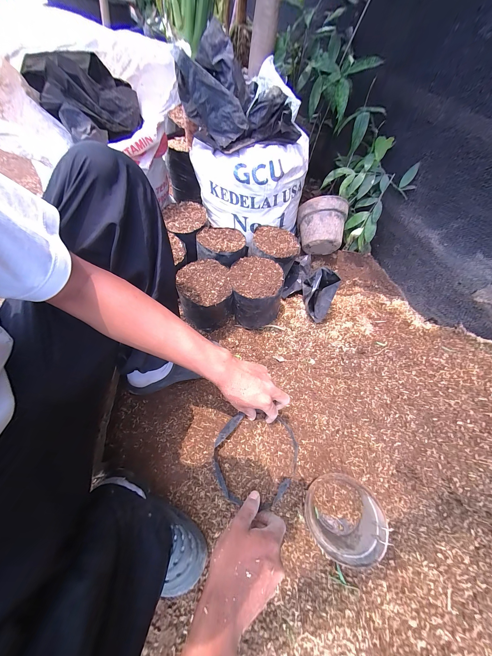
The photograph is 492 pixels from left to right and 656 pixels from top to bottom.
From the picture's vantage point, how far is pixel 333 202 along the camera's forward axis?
2.421ft

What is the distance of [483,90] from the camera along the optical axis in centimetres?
53.0

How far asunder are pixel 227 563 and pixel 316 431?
31.7 centimetres

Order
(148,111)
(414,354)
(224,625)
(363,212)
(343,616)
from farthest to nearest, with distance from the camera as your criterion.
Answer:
(363,212), (148,111), (414,354), (343,616), (224,625)

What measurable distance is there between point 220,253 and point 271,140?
1.159ft

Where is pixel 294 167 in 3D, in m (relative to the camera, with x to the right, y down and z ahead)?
(0.147, -0.485, 0.661)

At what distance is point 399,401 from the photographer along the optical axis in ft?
1.631

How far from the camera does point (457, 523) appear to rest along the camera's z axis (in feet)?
1.297

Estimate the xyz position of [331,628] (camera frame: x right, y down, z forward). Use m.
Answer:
(0.149, 0.527, 0.384)

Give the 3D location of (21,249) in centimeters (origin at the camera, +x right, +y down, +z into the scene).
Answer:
(-21.6, -7.5, 21.0)

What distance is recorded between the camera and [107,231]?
314 millimetres

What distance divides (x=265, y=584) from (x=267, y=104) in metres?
0.933

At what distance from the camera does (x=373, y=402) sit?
1.702 ft

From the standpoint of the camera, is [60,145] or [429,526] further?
[60,145]

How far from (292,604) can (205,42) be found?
1199 mm

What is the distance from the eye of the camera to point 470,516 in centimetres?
38.5

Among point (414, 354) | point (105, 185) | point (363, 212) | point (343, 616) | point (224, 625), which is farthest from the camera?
point (363, 212)

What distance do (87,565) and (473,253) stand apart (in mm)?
1018

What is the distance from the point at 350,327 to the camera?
0.646 m

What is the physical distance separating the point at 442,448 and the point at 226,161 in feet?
2.831

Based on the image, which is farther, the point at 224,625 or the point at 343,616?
the point at 343,616

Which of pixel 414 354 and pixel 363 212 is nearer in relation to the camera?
pixel 414 354

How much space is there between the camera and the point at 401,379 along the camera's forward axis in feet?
1.735
